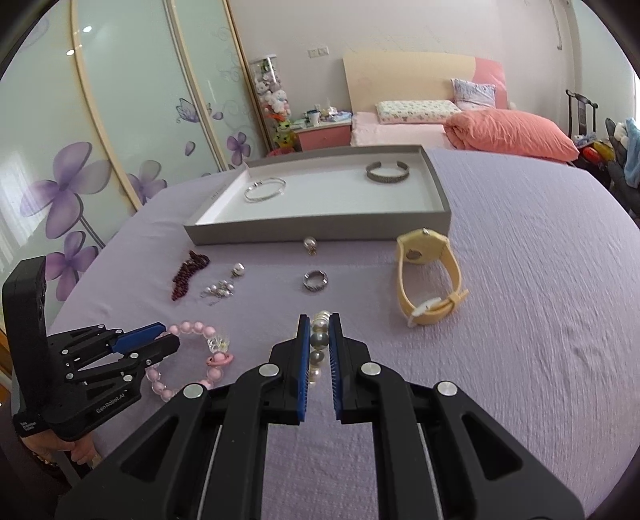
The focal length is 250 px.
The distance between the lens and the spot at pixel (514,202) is 25.5 cm.
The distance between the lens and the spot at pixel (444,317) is 17.1 cm.
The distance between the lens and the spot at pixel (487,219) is 24.2 cm.
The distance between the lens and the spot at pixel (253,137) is 200.8 cm.
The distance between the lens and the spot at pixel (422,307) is 16.1 cm.
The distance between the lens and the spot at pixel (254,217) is 33.7 cm.
